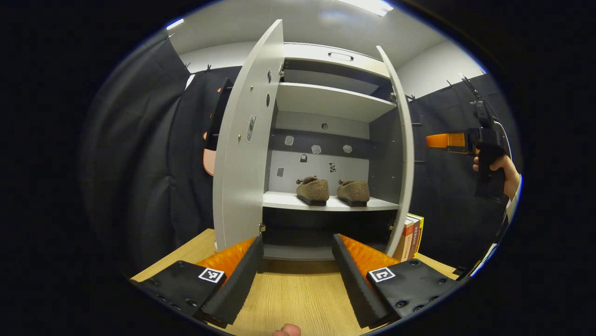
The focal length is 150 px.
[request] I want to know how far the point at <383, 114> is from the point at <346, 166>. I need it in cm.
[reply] 33
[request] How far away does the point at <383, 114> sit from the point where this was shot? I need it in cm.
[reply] 54
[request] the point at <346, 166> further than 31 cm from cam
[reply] yep
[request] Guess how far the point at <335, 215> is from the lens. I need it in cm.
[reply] 65
